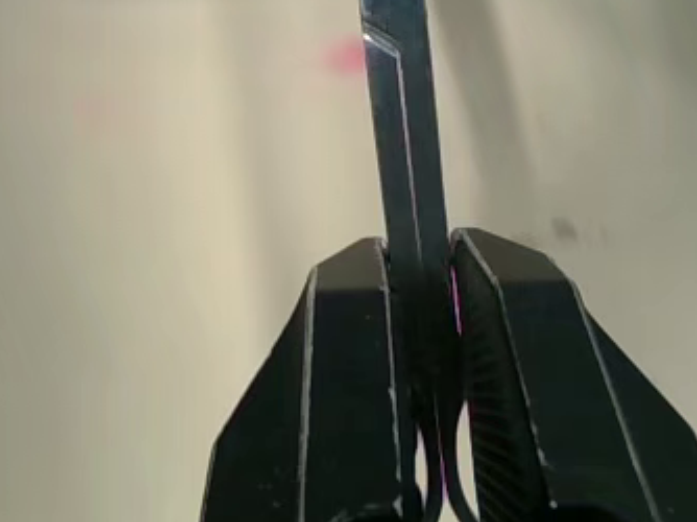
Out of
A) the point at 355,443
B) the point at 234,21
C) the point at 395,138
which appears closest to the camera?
the point at 355,443

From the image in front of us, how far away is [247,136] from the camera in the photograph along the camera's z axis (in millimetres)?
143

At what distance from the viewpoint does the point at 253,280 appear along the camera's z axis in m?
0.15

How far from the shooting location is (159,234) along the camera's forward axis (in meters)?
0.14

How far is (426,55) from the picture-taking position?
0.10 meters

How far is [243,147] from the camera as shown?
0.14m

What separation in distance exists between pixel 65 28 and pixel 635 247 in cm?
11.1

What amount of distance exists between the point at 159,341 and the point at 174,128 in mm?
38

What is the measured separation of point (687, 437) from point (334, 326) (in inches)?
1.19

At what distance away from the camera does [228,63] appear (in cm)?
14.0

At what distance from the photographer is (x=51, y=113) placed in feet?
0.45

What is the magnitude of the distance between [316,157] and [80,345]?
0.173ft

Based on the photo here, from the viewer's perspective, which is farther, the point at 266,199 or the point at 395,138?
the point at 266,199

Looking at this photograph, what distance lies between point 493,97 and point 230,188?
5.1cm

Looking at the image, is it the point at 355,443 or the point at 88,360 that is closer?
the point at 355,443

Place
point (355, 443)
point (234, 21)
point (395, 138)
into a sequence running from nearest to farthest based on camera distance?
point (355, 443)
point (395, 138)
point (234, 21)

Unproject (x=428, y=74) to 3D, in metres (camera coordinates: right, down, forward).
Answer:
(0.009, -0.022, 0.095)

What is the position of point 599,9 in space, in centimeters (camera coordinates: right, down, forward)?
(4.6, -4.7, 15.0)

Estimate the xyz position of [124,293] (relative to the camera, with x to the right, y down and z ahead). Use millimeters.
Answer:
(-39, 5, 144)

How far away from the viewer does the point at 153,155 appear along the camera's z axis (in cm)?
14.1

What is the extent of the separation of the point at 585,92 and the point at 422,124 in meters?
0.07

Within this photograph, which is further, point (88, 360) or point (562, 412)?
point (88, 360)

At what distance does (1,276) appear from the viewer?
14.0 centimetres
